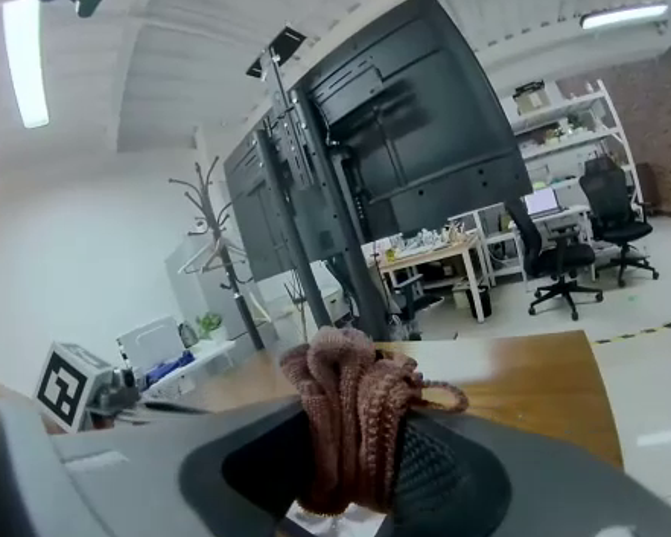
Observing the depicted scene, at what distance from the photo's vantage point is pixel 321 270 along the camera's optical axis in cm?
298.9

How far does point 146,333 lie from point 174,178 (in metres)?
1.816

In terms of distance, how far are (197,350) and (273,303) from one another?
1213mm

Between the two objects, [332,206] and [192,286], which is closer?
[332,206]

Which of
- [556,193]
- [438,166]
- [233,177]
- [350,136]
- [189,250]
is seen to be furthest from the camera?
[556,193]

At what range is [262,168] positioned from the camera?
0.729 m

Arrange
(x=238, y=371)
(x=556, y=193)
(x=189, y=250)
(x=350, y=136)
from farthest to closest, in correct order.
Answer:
(x=556, y=193), (x=189, y=250), (x=238, y=371), (x=350, y=136)

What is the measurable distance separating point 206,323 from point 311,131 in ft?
3.614

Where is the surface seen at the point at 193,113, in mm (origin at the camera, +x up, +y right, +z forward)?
(1614, -1472, 1966)

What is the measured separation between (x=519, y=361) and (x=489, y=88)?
601 millimetres

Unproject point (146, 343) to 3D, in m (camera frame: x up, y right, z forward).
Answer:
(-0.357, -0.955, 0.951)

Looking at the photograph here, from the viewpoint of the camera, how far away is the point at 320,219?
75.7cm

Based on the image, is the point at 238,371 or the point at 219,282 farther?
the point at 219,282

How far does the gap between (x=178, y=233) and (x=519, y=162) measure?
2.493 meters

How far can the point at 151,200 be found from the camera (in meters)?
1.872

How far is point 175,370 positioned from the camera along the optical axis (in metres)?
0.929

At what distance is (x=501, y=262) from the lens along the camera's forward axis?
260.2 cm

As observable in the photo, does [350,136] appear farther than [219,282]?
No

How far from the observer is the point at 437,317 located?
230.9 cm

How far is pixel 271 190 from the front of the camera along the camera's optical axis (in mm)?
725

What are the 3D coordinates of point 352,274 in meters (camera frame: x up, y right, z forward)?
(-0.016, 0.044, 0.606)

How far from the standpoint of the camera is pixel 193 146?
2291mm

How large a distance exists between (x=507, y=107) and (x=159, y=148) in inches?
161.99
